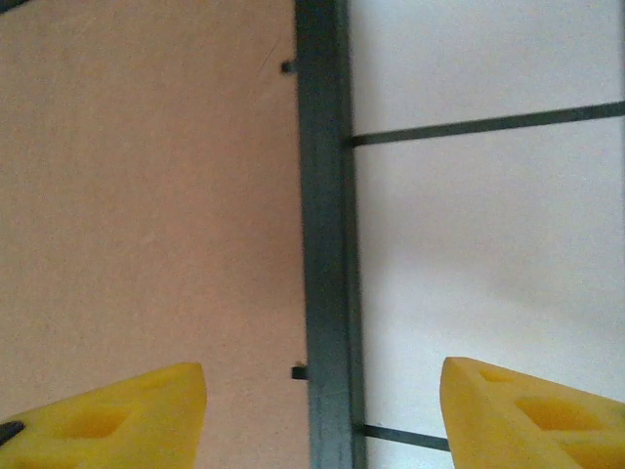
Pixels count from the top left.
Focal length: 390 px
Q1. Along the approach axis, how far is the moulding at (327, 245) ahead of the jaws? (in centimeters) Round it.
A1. 5 centimeters

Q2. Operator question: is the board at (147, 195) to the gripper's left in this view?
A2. yes

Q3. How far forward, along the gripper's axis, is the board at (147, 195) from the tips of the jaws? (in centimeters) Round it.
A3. 9 centimeters

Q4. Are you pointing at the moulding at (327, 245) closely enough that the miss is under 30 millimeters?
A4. yes

